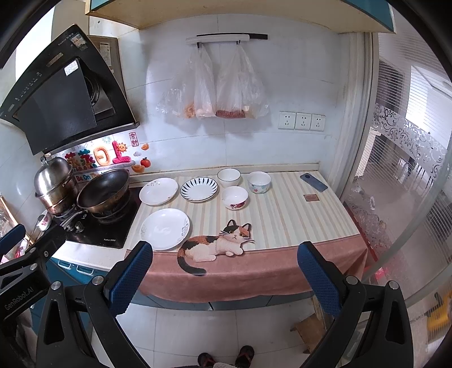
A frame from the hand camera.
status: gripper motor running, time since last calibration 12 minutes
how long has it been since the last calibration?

it's been 12 minutes since the last calibration.

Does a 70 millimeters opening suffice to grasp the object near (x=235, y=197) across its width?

No

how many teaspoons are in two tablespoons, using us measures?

six teaspoons

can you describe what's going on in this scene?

it's a wide view of a tiled kitchen, with plates and bowls set out on a counter and pots by the stove on the left. plastic bags hang on the wall at the back, and black gripper parts show at both sides of the photo. someone's dark shoes are just visible on the floor at the bottom.

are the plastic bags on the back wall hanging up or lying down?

hanging up

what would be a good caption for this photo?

a gripper's view of a kitchen counter set with plates, bowls and a cat-shaped mat.

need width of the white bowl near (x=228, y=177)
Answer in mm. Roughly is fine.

110

